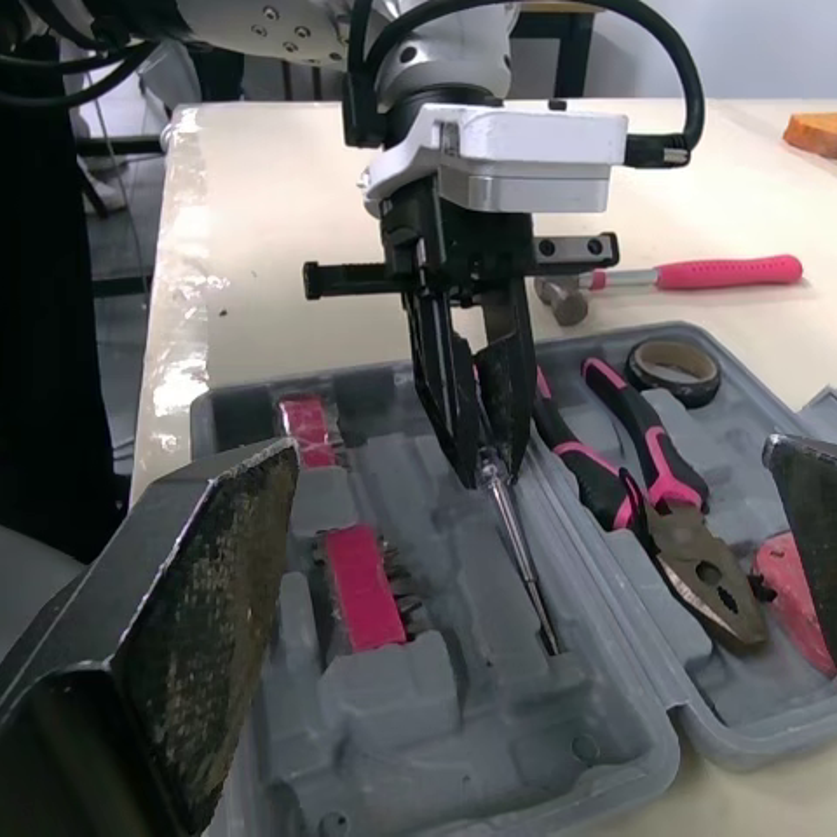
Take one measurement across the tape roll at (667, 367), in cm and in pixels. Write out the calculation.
Physical size ~ 4.2 cm
Edges: (629, 354), (719, 386)
Apparent size = sqrt((719 - 629)**2 + (386 - 354)**2) = 96 px
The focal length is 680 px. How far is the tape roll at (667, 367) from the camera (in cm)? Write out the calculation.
Distance from the camera = focal length * physical size / apparent size = 680 * 4.2 / 96 = 29.8 cm
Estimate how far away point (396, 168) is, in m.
0.221
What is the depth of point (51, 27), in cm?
29.5
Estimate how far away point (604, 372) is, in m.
0.303
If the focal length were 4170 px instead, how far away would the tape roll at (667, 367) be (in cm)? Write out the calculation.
Distance from the camera = focal length * physical size / apparent size = 4170 * 4.2 / 96 = 182.4 cm
